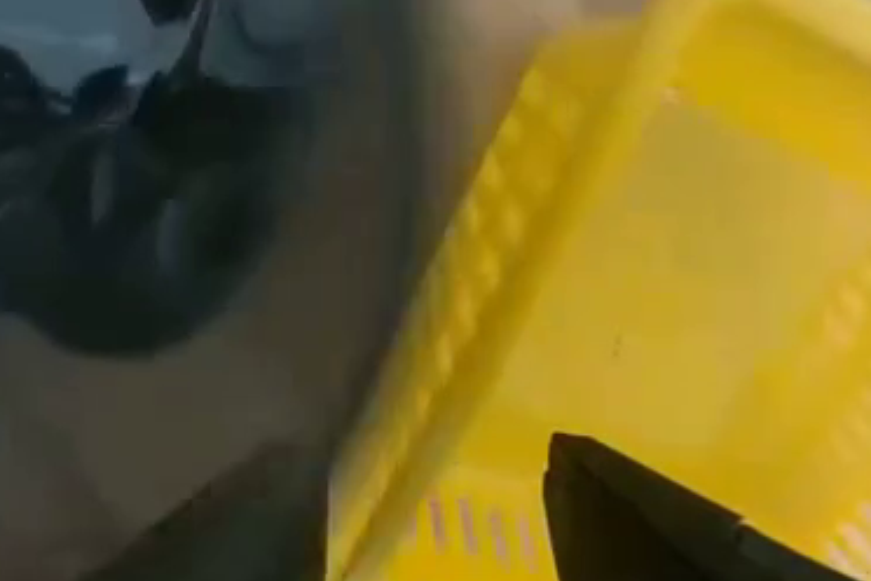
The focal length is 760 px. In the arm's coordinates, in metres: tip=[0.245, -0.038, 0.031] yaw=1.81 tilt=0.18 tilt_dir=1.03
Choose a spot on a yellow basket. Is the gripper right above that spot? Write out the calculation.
Yellow basket: at (755, 322)
Where the gripper would land: (407, 327)
Offset right in the image ≈ 0.073 m
Offset up in the image ≈ -0.004 m
Image right, in the arm's axes = (cos(yaw), sin(yaw)) = (cos(1.81), sin(1.81)) = (-0.237, 0.972)
Image up, in the arm's axes = (-sin(yaw), cos(yaw)) = (-0.972, -0.237)
Move = offset right × image right + offset up × image up = 0.073 × (-0.237, 0.972) + (-0.004) × (-0.972, -0.237) = (-0.013, 0.072) m
New position = tip + move = (0.245, -0.038) + (-0.013, 0.072) = (0.232, 0.034) m
Length of the move = √((-0.013)² + 0.072²) = 0.073 m
Lined up (within 0.02 m)? 0.073 ≥ 0.02, so no
